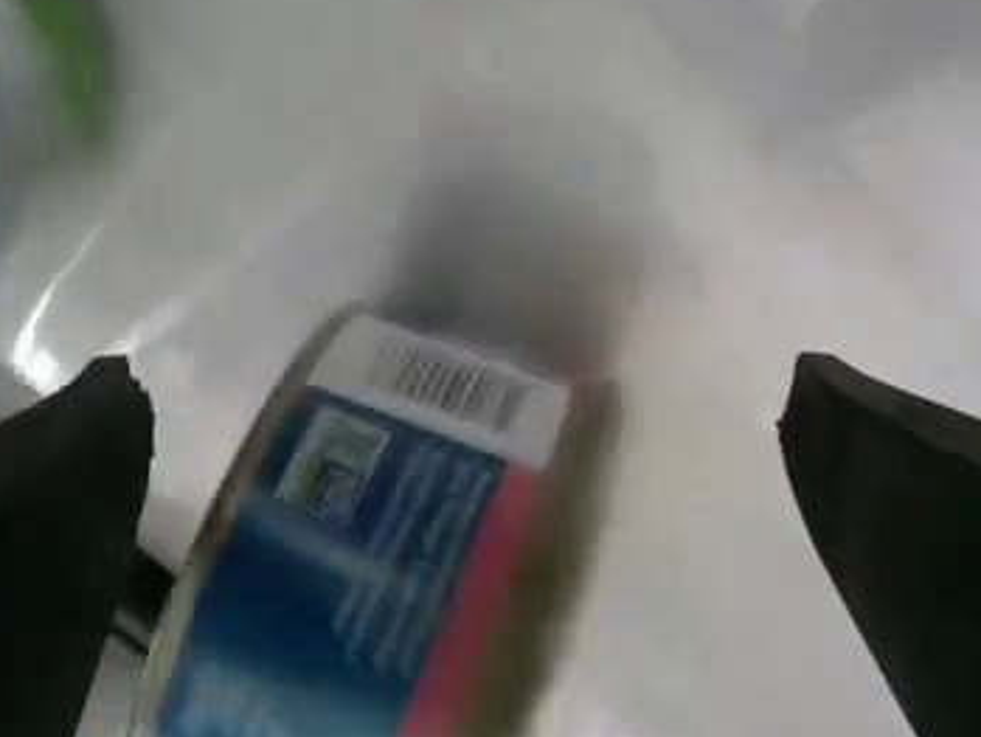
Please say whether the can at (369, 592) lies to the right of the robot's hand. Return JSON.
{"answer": false}
